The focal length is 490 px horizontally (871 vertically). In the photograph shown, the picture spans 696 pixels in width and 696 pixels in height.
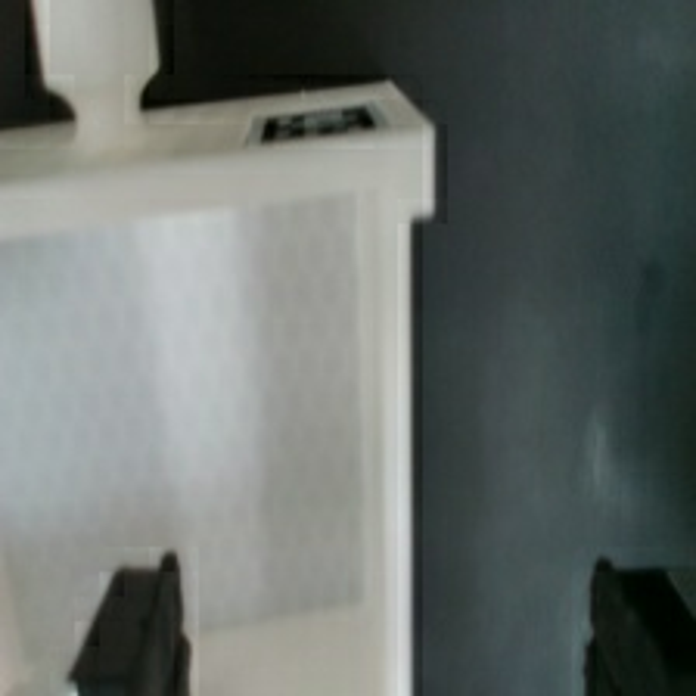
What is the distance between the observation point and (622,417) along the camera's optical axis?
141 millimetres

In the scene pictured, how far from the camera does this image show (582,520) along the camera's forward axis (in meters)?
0.146

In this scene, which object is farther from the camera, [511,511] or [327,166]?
[511,511]

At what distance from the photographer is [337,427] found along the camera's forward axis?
0.432 ft

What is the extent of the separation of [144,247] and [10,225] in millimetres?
45

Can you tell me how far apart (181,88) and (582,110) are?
9.7 cm

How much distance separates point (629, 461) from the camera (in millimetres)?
144

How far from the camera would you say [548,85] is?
12.0 cm

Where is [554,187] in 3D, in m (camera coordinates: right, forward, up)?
(0.051, 0.125, 0.022)

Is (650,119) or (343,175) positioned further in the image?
(650,119)

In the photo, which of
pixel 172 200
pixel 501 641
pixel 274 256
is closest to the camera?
pixel 172 200

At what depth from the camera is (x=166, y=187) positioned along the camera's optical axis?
0.074 metres

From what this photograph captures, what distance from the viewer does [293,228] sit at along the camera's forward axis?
12.0 centimetres

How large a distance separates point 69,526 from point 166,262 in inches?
1.96

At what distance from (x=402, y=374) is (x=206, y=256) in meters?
0.059

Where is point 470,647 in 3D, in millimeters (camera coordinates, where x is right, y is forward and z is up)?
(37, 153, -53)

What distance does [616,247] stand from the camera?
130 mm

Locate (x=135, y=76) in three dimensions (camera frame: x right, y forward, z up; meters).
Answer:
(-0.039, 0.088, 0.027)

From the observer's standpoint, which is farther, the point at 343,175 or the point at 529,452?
the point at 529,452

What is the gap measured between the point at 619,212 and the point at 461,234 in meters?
0.042

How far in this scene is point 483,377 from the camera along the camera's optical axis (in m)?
0.134

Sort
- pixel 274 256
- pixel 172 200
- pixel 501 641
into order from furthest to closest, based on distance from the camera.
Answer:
1. pixel 501 641
2. pixel 274 256
3. pixel 172 200
